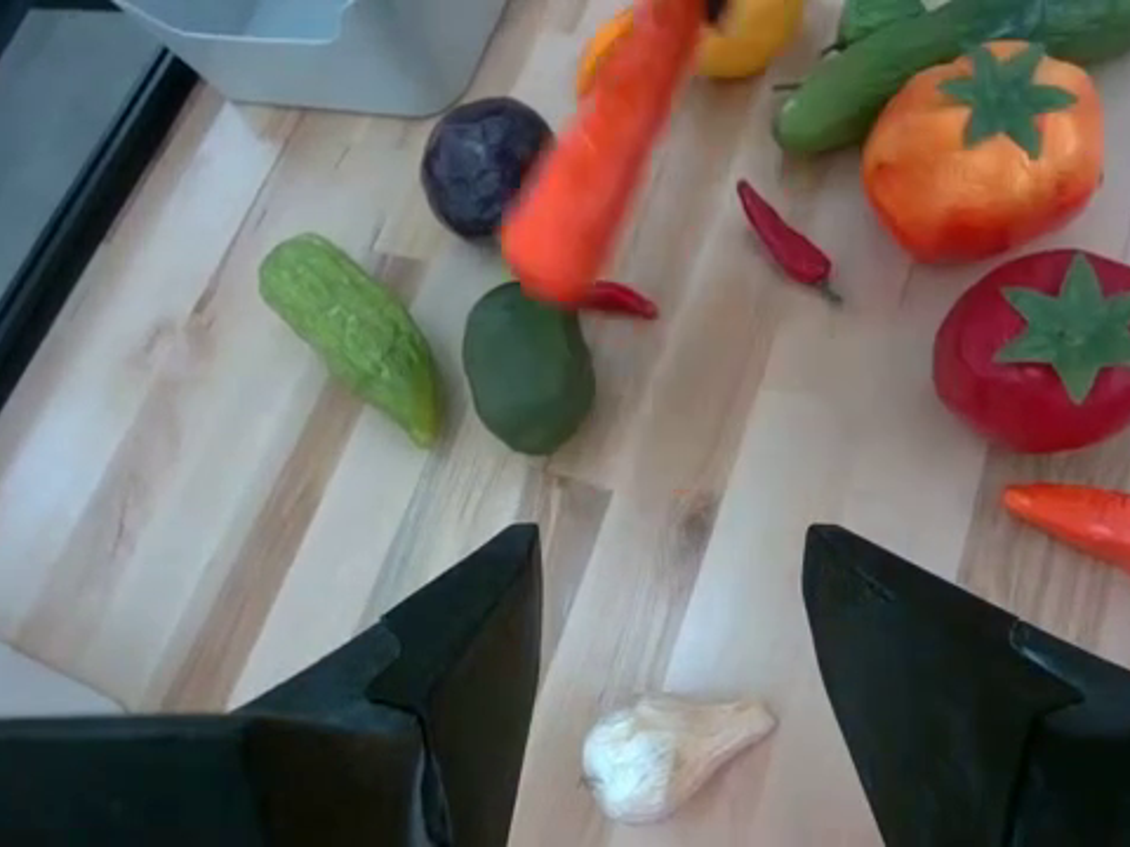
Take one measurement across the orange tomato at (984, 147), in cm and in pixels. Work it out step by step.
Actual size: about 6.8 cm
Edge pixels: (950, 65), (1023, 241)
Size in pixels = sqrt((1023 - 950)^2 + (241 - 65)^2) = 191 px
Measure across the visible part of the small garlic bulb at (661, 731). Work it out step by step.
Actual size: about 3.2 cm
Edge pixels: (638, 703), (702, 781)
Size in pixels = sqrt((702 - 638)^2 + (781 - 703)^2) = 101 px
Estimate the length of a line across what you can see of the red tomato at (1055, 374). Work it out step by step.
Actual size: about 6.3 cm
Edge pixels: (1055, 252), (1055, 450)
Size in pixels = 450 - 252 = 198 px
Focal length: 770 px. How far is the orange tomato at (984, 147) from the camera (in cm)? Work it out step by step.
Distance = focal length * actual size / size in pixels = 770 * 6.8 / 191 = 27.4 cm
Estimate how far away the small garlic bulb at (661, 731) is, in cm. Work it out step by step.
Distance = focal length * actual size / size in pixels = 770 * 3.2 / 101 = 24.4 cm
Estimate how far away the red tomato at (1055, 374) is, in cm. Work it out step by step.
Distance = focal length * actual size / size in pixels = 770 * 6.3 / 198 = 24.5 cm
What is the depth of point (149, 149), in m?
0.465
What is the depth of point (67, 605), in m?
0.366
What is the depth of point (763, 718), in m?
0.262
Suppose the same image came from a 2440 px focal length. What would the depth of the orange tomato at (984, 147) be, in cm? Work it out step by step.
Distance = focal length * actual size / size in pixels = 2440 * 6.8 / 191 = 86.9 cm
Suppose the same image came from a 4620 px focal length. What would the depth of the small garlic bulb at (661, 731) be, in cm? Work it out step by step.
Distance = focal length * actual size / size in pixels = 4620 * 3.2 / 101 = 146.4 cm
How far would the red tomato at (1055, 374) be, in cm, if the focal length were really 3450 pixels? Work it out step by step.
Distance = focal length * actual size / size in pixels = 3450 * 6.3 / 198 = 109.8 cm
